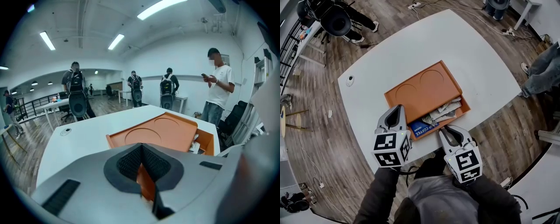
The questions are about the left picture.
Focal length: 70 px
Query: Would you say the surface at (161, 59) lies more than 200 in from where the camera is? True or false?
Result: false
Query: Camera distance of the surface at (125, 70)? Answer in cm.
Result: Looks like 397.9 cm.
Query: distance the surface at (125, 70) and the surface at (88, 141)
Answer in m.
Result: approx 4.831 m
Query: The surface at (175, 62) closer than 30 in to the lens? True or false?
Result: false
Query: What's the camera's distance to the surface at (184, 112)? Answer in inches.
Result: It's about 82.0 in away.
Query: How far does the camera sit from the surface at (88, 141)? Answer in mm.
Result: Close to 194 mm.
